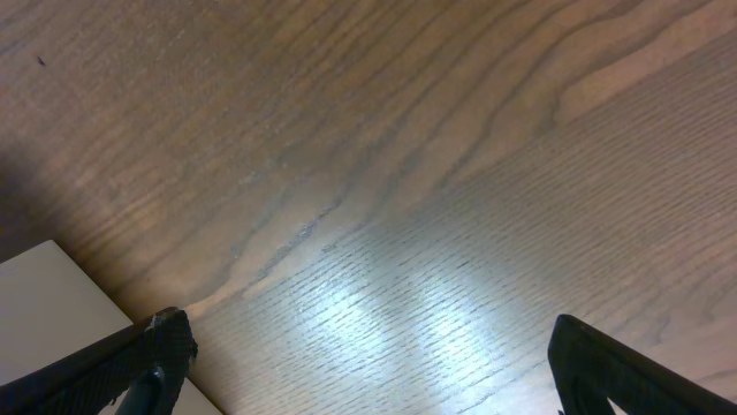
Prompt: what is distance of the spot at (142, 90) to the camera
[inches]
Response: Roughly 8.2 in from the viewpoint.

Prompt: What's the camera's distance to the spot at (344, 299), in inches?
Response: It's about 9.9 in away.

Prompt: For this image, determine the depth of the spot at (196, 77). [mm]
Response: 206 mm or so.

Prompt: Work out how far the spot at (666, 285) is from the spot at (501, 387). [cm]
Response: Roughly 13.3 cm in a straight line.

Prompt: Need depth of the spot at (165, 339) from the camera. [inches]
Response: The depth is 3.4 in.

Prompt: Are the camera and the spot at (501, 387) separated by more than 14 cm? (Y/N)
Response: Y

